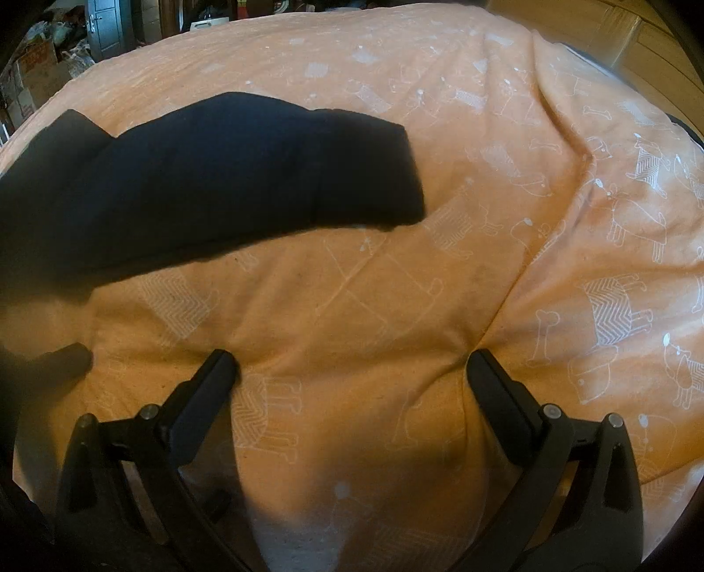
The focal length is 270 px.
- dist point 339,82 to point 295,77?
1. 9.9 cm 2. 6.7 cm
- 2. 6.7 cm
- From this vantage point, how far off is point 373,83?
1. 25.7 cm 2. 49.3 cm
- 1. 25.7 cm
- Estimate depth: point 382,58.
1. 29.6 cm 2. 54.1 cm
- 1. 29.6 cm
